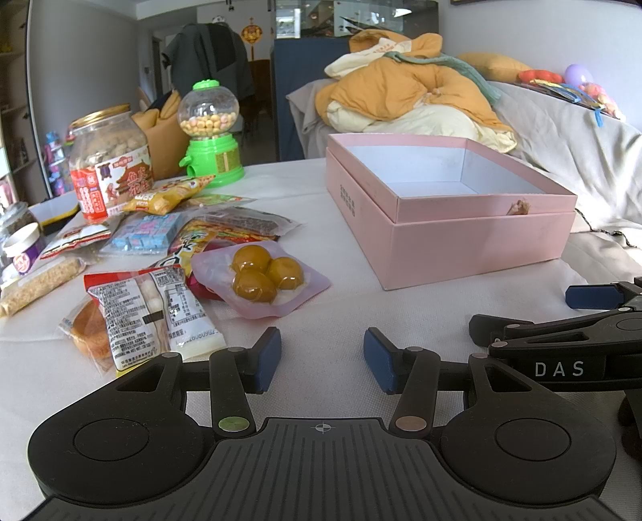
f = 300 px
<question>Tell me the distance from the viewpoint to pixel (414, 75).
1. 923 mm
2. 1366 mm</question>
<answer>1.</answer>
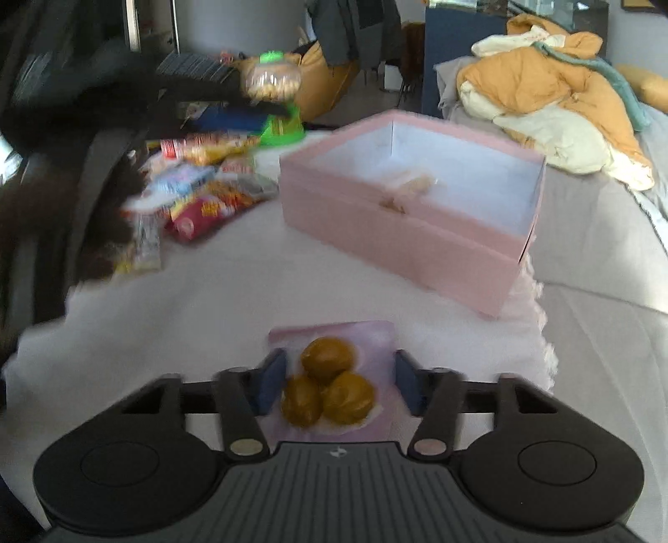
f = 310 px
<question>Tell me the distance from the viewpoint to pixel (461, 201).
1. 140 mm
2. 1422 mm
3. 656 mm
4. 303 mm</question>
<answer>4.</answer>
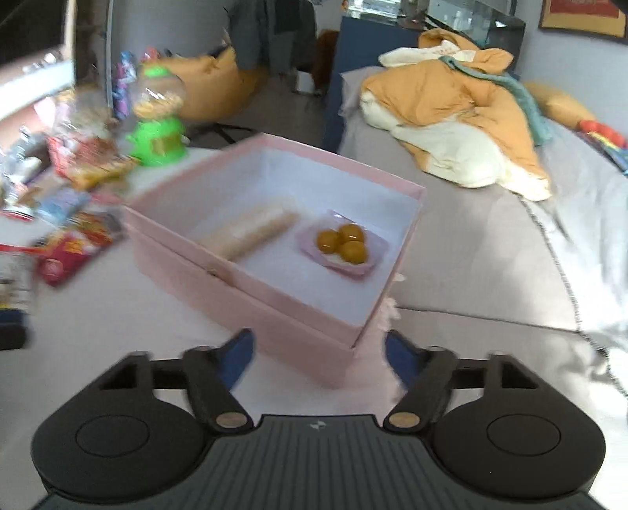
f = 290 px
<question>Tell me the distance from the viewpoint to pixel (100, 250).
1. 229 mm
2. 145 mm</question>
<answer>1.</answer>
